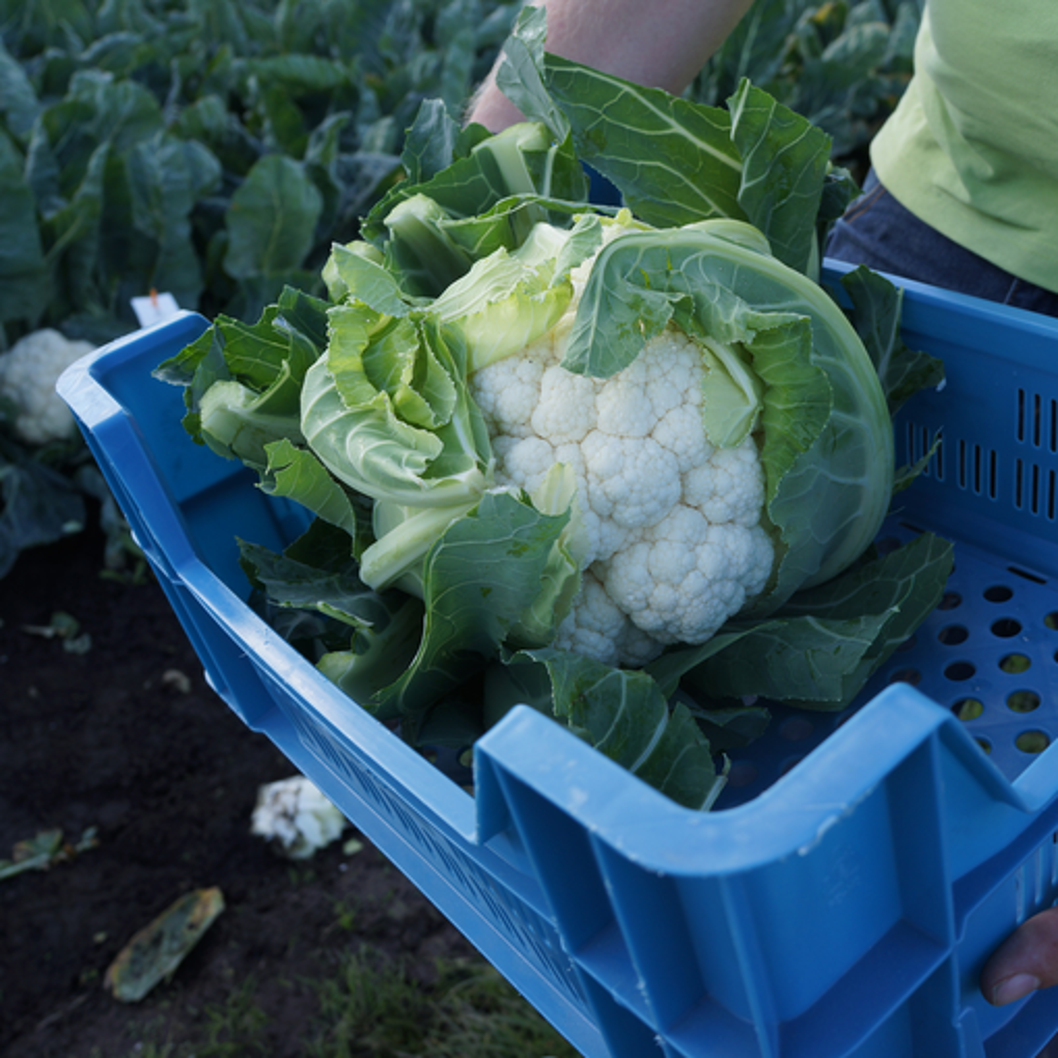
Q: Is the gap between the camera and the wilted leaf on soil seen at (162, 944) smaller than 58 centimeters? (yes/no)
A: no
Q: please estimate depth for the spot at (471, 339)
Report lengths in centimetres. Number only.
A: 83.4
Q: Please give distance of the spot at (471, 339) from the wilted leaf on soil seen at (162, 944). Report lengths in centimetres. Number only.
A: 68.3
